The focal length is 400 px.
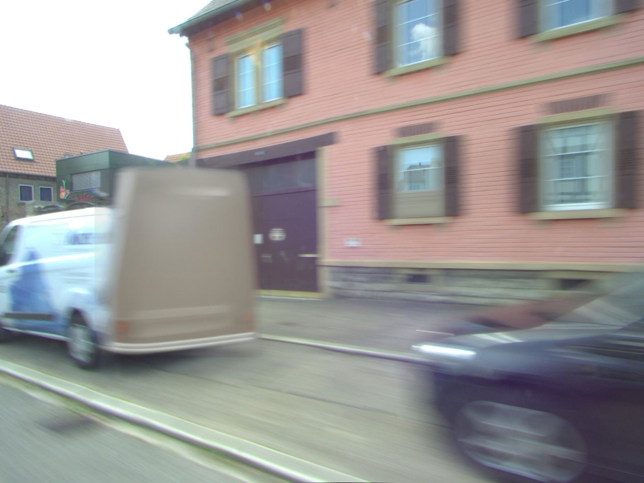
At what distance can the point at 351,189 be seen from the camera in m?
9.16

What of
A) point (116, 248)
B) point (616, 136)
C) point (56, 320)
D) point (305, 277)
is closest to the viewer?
point (116, 248)

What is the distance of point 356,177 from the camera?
29.8ft

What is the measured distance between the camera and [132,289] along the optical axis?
15.3 feet

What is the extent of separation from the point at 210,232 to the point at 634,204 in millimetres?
6868

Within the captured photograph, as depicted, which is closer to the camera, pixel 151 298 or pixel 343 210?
pixel 151 298

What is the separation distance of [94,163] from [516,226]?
28.7m

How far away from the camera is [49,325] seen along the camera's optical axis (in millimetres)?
5614

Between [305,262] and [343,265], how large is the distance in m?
1.30

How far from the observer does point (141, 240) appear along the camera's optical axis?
15.3 ft

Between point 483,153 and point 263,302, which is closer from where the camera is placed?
point 483,153

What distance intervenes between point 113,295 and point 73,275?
0.82m

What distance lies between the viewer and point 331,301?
8.89 m

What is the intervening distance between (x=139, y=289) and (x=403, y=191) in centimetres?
575

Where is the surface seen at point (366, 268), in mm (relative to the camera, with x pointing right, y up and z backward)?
(1016, -598, -8953)

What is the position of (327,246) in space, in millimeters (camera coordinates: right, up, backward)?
(138, -116, -9542)

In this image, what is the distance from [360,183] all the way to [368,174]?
27 centimetres

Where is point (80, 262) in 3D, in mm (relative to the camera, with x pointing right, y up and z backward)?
(-2968, -253, -5036)

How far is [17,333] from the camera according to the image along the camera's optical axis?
7114 mm

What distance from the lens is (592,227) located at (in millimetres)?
6590

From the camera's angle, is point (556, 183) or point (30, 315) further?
point (556, 183)

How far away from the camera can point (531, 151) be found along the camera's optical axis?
7.05m

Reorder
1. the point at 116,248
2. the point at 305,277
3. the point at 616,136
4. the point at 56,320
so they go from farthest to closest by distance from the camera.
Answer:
the point at 305,277 → the point at 616,136 → the point at 56,320 → the point at 116,248
